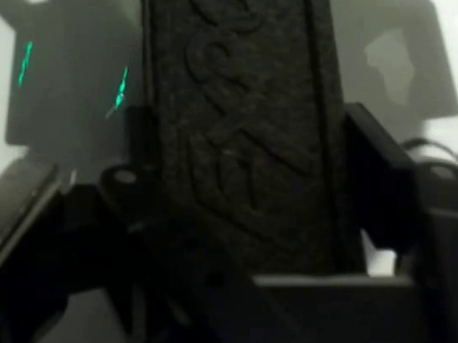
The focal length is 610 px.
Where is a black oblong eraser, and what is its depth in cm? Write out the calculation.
Position in the image: (247, 55)
Endpoints: (146, 96), (339, 73)
Span in the image = √((339 - 146)² + (96 - 73)²) = 194 px
Real span ≈ 4.8 cm
Distance = focal length × real span / span in the image = 610 × 4.8 / 194 = 15.1 cm
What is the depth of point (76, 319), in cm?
18.0
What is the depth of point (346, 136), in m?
0.158
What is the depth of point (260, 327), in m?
0.075
